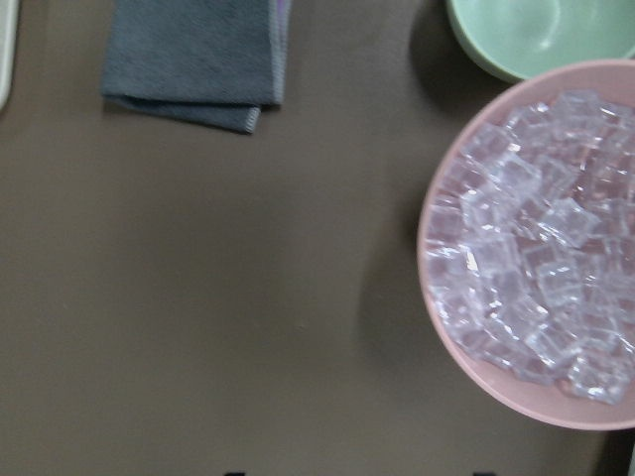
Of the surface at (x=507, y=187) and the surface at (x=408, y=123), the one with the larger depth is the surface at (x=408, y=123).
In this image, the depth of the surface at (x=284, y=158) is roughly 33.9 cm.
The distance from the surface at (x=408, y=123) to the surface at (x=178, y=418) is 28.1 cm.
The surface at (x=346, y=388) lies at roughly 34.5 cm from the camera.
